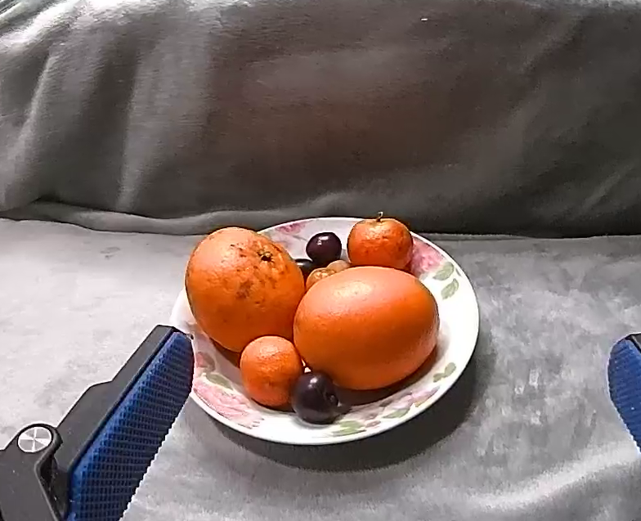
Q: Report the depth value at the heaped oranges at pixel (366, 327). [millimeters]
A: The depth is 239 mm.
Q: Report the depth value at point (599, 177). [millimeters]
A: The depth is 328 mm.
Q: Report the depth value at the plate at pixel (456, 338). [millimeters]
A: The depth is 267 mm.
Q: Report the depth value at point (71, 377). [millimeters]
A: The depth is 298 mm.
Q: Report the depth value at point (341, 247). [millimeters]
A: The depth is 334 mm.
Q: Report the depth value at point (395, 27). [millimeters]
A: The depth is 297 mm.
